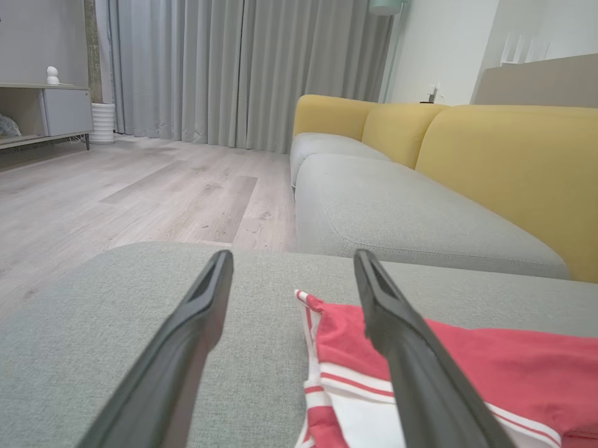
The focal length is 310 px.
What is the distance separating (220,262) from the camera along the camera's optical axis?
92 mm

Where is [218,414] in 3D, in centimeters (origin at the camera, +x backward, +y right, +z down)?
(-19.1, -5.3, 12.6)

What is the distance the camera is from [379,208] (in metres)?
0.74

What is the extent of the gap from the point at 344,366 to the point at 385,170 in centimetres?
113.2

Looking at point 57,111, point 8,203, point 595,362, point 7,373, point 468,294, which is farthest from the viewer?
point 57,111

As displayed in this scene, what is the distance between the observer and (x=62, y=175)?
181.2cm

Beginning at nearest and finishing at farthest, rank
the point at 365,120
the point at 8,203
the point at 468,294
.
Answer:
the point at 468,294 → the point at 8,203 → the point at 365,120

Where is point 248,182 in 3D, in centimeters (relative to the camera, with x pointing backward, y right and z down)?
(-222.3, -37.0, -30.6)

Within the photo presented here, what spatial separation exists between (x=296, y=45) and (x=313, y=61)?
0.813 ft

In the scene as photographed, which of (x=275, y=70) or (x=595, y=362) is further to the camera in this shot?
(x=275, y=70)

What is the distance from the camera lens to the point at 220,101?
11.410ft

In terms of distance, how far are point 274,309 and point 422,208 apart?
1.895 ft

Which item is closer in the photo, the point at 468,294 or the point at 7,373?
the point at 7,373

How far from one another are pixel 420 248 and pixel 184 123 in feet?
11.56

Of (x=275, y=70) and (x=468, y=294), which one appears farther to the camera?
(x=275, y=70)

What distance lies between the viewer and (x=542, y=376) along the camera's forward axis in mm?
231

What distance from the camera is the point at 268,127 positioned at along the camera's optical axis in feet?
11.86

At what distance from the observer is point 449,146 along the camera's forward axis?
1.34 meters

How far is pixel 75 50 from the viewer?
2.64 metres

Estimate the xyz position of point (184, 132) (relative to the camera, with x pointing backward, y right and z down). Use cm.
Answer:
(-355.9, -133.7, -106.8)

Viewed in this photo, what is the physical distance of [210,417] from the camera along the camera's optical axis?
18.9 centimetres

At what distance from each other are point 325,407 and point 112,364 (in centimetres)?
16.2

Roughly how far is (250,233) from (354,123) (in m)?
1.79
